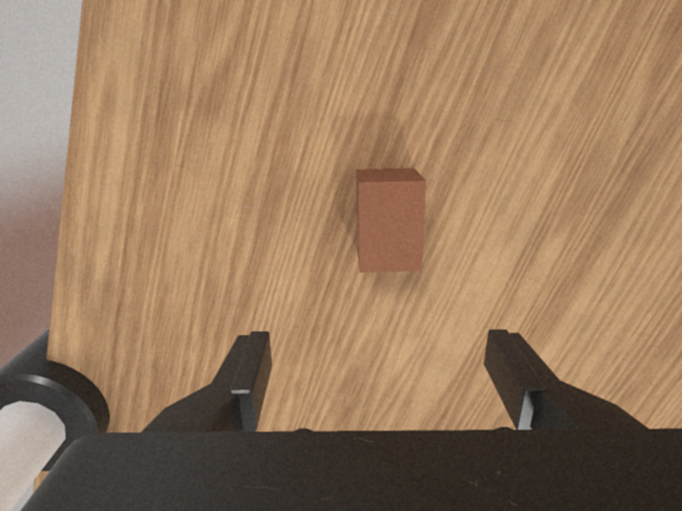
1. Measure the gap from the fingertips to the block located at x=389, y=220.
Roughly 11.7 centimetres.
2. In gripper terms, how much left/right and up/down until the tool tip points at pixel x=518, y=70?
Right: 8.9 centimetres, up: 7.6 centimetres.
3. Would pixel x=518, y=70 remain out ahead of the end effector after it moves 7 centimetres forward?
Yes.
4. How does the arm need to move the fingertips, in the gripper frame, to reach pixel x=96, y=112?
Left: 15.2 centimetres, up: 5.4 centimetres, forward: 15.3 centimetres.
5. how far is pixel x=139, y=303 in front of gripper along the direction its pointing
Roughly 15.1 centimetres.
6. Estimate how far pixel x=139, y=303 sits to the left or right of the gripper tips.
Left: 14.8 centimetres.
